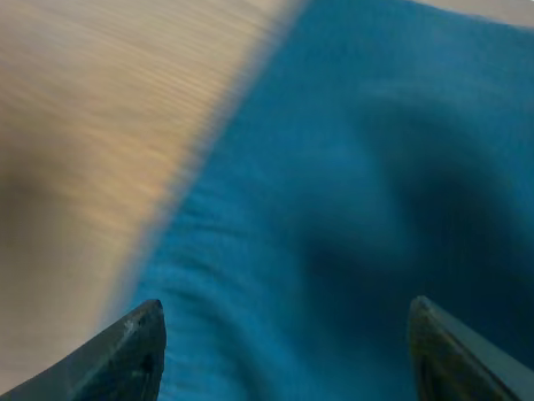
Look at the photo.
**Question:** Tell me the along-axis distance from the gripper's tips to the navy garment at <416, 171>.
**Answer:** Looks like 182 mm.

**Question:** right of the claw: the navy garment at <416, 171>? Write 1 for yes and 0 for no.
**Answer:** 1

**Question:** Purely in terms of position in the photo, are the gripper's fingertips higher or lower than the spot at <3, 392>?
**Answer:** The gripper's fingertips are higher in the photo.

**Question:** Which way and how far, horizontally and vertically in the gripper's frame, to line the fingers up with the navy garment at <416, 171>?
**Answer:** Go 95 mm right and 28 mm down.

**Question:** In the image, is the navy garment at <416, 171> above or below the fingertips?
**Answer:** The navy garment at <416, 171> appears above the fingertips in the image.

